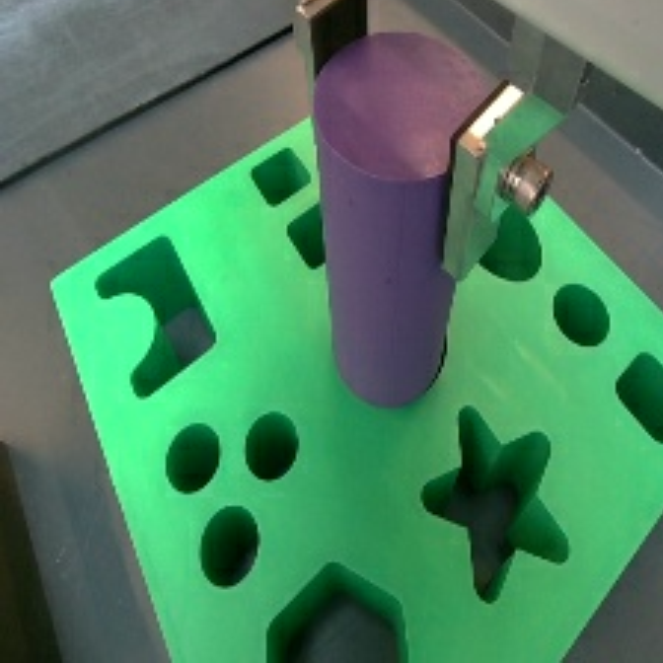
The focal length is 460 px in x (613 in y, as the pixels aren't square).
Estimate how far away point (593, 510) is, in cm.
17.9
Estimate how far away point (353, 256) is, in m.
0.14
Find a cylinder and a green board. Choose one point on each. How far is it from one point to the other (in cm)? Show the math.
Cylinder: at (389, 108), depth ≈ 12.5 cm
Green board: at (253, 486), depth ≈ 18.2 cm
Offset across the image ≈ 10.9 cm
Depth offset = 18.2 - 12.5 = 5.7 cm
Total distance = √(offset across the image² + depth offset²) = √(10.9² + 5.7²) = 12.3 cm
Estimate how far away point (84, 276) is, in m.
0.23
